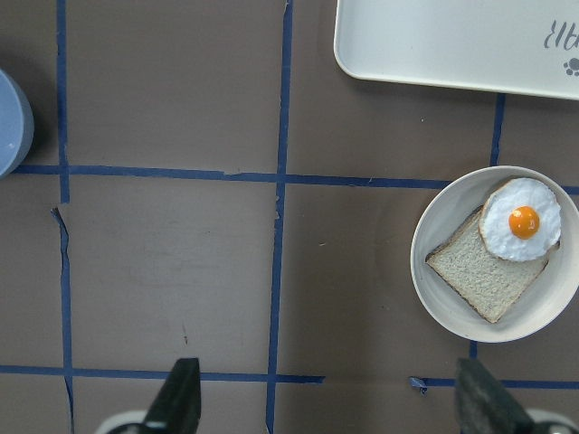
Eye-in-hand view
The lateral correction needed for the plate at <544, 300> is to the right.
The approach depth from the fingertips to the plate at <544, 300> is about 32.5cm.
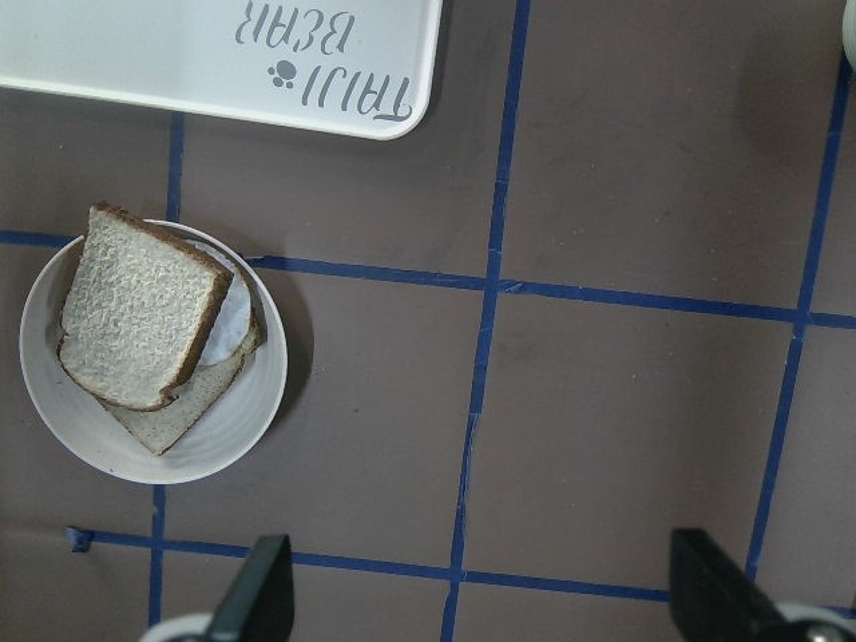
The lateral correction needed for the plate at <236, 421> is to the left.
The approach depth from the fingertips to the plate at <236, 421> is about 32.5cm.
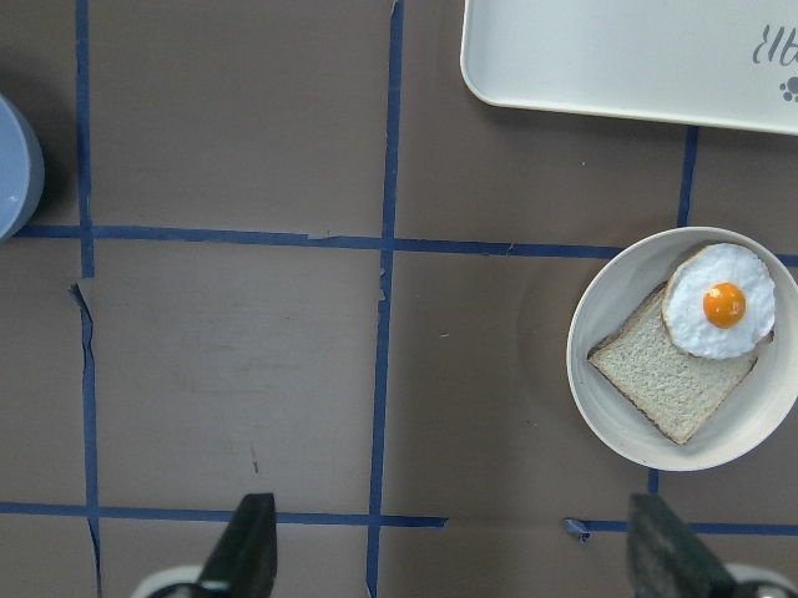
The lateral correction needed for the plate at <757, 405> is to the right.
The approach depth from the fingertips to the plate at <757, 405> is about 32.2cm.
